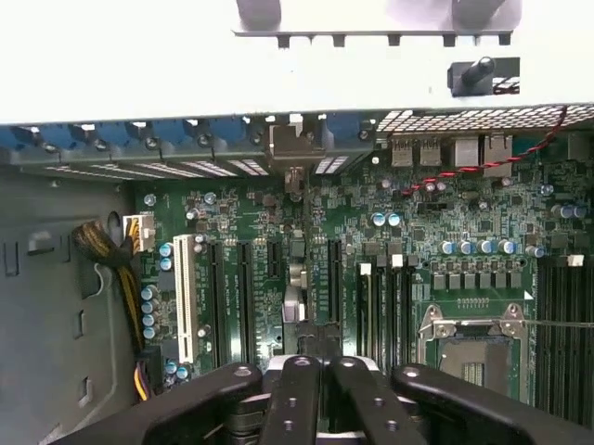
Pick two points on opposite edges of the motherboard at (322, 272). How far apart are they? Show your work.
Physical size ≈ 27.8 cm
Opposite edges: (141, 272), (546, 272)
Apparent size = 546 − 141 = 405 px
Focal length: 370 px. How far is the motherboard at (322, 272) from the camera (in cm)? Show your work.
Depth = focal length × physical size ÷ apparent size = 370 × 27.8 ÷ 405 = 25.4 cm
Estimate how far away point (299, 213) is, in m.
0.250
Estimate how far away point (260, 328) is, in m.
0.255
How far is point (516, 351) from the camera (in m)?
0.253
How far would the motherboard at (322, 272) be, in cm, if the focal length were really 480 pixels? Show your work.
Depth = focal length × physical size ÷ apparent size = 480 × 27.8 ÷ 405 = 32.9 cm
